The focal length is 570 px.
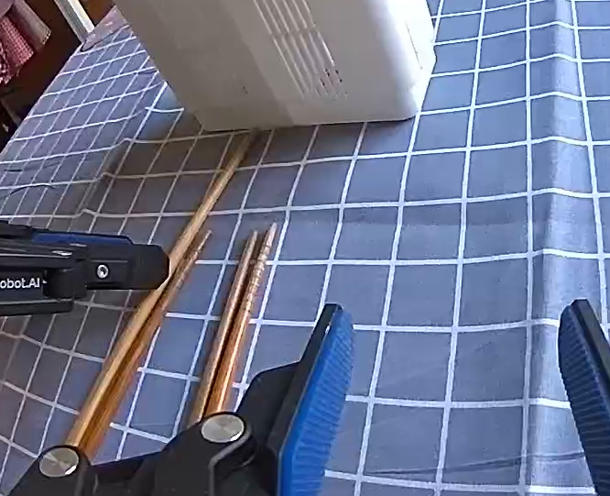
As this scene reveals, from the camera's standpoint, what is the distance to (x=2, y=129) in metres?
1.466

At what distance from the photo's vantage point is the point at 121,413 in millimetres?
227

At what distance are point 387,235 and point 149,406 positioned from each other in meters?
0.121

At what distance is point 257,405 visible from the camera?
0.093 metres

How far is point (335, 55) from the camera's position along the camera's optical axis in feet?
0.753

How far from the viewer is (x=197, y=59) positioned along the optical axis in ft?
0.857

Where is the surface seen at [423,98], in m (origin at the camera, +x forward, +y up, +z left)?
(0.253, 0.070, -0.054)

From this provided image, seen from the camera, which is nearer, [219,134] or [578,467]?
[578,467]

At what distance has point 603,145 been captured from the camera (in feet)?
0.653

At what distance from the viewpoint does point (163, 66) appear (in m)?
0.275

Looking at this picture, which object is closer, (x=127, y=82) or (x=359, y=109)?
(x=359, y=109)

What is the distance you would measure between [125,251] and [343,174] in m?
0.102

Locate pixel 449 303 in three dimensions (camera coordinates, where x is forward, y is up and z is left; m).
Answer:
(0.192, -0.020, -0.050)

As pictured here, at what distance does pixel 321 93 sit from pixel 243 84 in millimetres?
41

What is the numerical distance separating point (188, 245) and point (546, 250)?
161mm

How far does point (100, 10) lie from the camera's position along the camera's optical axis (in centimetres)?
130.9

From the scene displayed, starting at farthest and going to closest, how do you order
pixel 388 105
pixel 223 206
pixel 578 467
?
pixel 223 206
pixel 388 105
pixel 578 467

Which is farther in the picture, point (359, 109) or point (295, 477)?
point (359, 109)

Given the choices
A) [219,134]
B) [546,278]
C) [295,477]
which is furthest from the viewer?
[219,134]

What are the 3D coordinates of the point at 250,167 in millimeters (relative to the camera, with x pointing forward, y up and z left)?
(280, 39, 28)

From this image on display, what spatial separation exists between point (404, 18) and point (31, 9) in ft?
4.293

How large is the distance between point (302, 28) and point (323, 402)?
171 mm

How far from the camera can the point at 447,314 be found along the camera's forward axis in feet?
0.625
